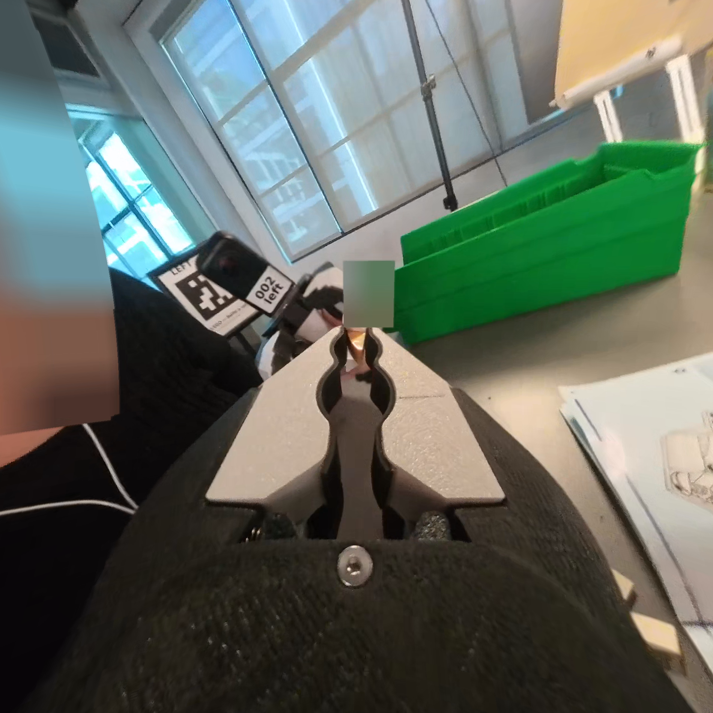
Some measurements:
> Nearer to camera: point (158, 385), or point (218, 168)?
Point (158, 385).
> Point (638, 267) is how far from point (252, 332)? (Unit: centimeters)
301.5 cm.
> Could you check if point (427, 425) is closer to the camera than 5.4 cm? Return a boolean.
False
